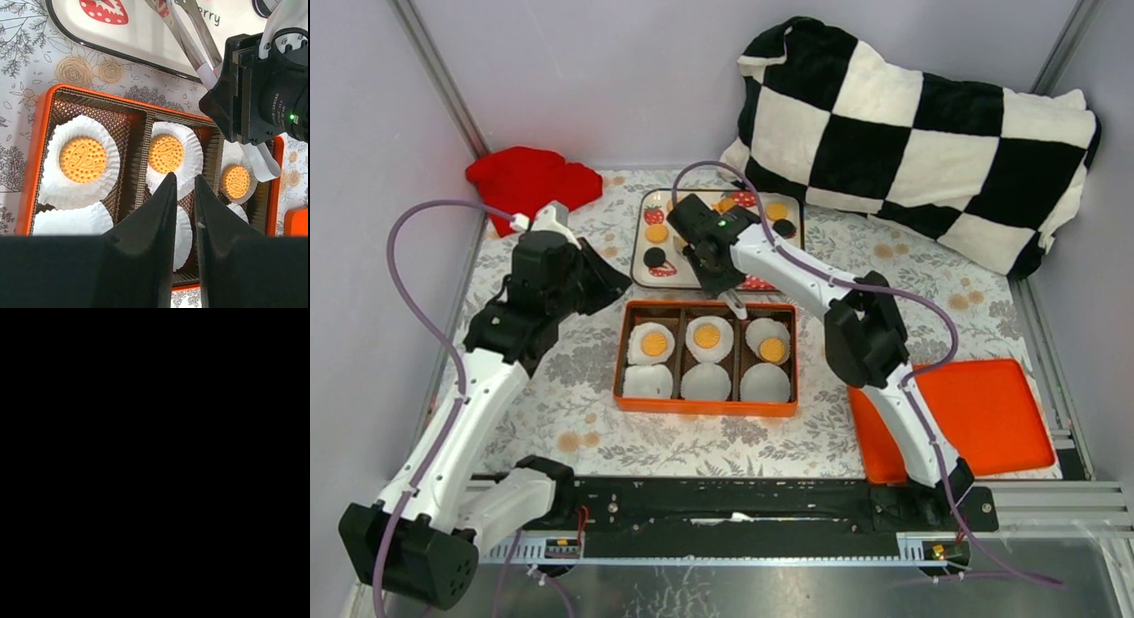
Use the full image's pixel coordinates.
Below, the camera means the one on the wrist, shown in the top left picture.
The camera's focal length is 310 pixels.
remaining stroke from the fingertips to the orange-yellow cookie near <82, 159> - 0.11 m.
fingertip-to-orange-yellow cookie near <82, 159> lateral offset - Left 0.11 m.
